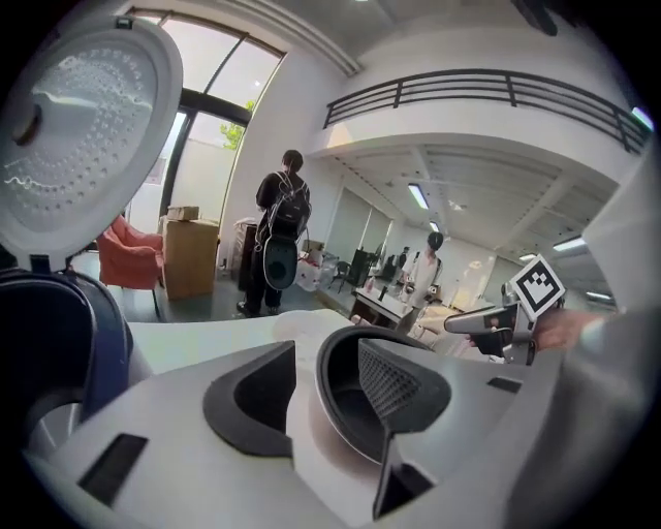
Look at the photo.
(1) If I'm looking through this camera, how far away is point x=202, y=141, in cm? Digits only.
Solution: 174.2
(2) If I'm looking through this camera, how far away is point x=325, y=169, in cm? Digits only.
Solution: 319.4
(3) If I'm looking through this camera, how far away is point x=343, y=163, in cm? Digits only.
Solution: 323.5
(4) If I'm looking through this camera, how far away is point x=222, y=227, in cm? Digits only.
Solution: 232.0
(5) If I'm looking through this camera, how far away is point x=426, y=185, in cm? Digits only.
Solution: 272.1
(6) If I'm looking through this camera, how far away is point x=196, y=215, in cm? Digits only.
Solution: 123.1
